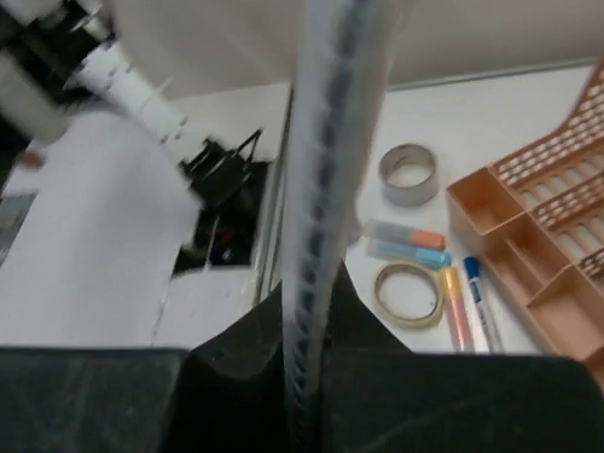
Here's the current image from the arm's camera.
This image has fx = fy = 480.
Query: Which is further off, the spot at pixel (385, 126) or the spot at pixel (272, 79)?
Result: The spot at pixel (272, 79)
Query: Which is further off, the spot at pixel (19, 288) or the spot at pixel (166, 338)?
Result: The spot at pixel (19, 288)
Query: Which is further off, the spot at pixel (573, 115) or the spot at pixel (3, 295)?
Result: The spot at pixel (3, 295)
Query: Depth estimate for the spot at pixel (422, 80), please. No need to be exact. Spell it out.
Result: Eighty-three centimetres
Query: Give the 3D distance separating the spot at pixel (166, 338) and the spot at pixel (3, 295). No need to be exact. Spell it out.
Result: Thirty-six centimetres
